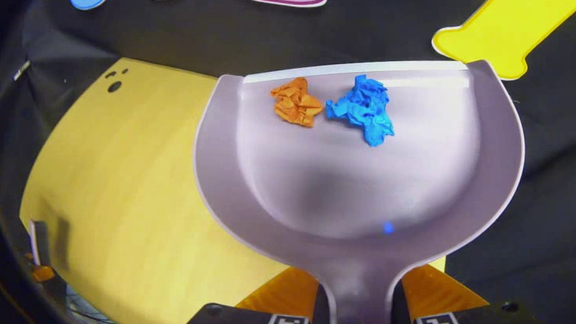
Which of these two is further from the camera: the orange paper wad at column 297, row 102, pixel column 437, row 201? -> The orange paper wad at column 297, row 102.
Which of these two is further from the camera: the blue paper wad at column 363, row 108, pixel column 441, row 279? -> The blue paper wad at column 363, row 108.
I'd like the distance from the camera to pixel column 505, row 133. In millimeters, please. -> 100 millimeters.
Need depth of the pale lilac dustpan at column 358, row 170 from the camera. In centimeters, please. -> 15.0 centimeters.
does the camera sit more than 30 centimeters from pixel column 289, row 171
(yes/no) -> No.
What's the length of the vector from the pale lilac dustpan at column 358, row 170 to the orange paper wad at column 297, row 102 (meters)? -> 0.069 meters.
